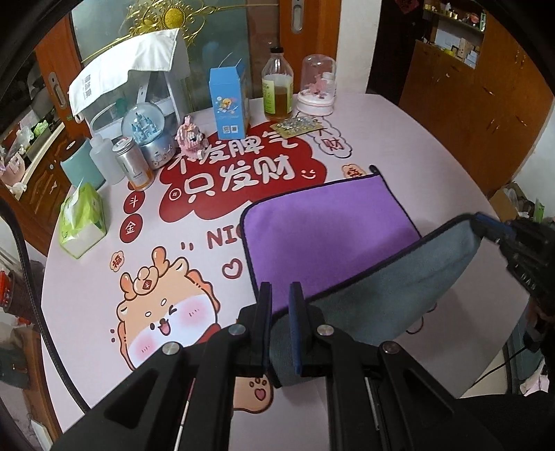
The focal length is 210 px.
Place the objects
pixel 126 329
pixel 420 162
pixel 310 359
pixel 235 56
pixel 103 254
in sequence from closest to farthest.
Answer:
pixel 310 359, pixel 126 329, pixel 103 254, pixel 420 162, pixel 235 56

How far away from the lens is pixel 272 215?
33.2 cm

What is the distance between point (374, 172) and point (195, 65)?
1.974 feet

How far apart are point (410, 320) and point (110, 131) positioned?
0.66 meters

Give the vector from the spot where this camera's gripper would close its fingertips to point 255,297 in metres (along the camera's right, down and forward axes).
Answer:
(-0.026, 0.043, 0.130)

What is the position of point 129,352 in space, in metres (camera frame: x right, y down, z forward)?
(-0.214, 0.171, 0.221)

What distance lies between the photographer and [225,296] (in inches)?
10.72

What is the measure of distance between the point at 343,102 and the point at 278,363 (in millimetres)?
716

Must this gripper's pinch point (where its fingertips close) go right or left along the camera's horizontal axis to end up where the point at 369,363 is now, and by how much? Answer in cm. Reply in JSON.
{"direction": "right", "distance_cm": 3.4}

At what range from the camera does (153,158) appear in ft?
1.22

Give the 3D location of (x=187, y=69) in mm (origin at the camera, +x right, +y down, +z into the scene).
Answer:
(-253, -472, 432)

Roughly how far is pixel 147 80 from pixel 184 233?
1.219 feet

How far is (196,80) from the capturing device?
515 millimetres

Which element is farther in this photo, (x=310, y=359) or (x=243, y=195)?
(x=243, y=195)

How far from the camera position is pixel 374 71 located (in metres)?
2.15

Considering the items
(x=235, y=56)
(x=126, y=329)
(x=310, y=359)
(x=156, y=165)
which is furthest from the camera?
(x=235, y=56)

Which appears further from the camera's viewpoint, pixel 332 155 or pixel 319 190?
pixel 332 155

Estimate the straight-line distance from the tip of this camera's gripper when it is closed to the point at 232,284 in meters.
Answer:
0.16

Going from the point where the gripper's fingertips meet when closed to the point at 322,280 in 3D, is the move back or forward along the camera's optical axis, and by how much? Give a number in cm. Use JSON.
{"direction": "forward", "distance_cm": 14.8}

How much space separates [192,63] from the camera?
45.5cm

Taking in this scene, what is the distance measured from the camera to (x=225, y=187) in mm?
372

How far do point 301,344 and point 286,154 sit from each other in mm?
404

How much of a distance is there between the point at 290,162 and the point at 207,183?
16.4 cm

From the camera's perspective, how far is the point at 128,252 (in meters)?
0.30

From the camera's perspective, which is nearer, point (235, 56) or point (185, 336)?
point (185, 336)

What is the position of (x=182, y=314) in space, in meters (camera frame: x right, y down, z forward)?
(-0.128, 0.109, 0.257)

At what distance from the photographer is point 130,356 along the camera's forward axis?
218 mm
